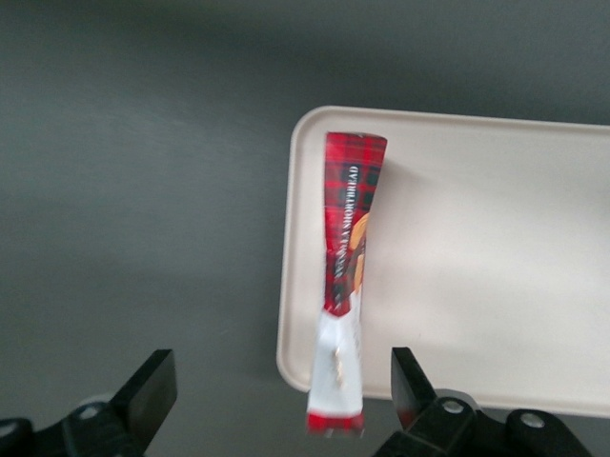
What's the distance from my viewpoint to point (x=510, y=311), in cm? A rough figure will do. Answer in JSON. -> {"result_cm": 35}
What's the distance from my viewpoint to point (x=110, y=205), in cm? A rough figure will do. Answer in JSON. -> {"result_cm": 35}
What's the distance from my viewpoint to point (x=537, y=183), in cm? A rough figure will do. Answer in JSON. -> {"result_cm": 33}
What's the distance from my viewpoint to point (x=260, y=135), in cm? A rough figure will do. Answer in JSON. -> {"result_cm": 34}
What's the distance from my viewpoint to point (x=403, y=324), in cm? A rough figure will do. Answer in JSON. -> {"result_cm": 35}
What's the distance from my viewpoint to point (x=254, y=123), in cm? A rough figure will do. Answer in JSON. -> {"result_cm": 34}
